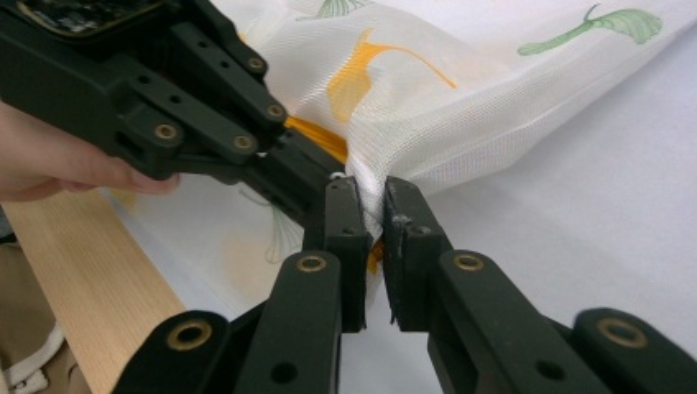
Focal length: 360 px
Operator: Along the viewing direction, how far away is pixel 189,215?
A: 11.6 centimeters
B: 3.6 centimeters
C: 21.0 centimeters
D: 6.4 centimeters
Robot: C: 21.0 centimeters
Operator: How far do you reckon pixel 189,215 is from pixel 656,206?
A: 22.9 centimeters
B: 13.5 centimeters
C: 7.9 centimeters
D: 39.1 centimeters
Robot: A: 22.9 centimeters
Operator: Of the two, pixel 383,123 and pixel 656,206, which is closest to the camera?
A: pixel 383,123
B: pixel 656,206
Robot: A: pixel 383,123
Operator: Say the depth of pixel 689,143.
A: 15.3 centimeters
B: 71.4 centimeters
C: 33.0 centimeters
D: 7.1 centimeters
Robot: A: 15.3 centimeters
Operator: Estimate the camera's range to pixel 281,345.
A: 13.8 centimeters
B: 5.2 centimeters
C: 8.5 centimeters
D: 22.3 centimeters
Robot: B: 5.2 centimeters
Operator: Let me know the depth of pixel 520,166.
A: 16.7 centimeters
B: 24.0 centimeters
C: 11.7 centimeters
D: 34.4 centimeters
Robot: A: 16.7 centimeters
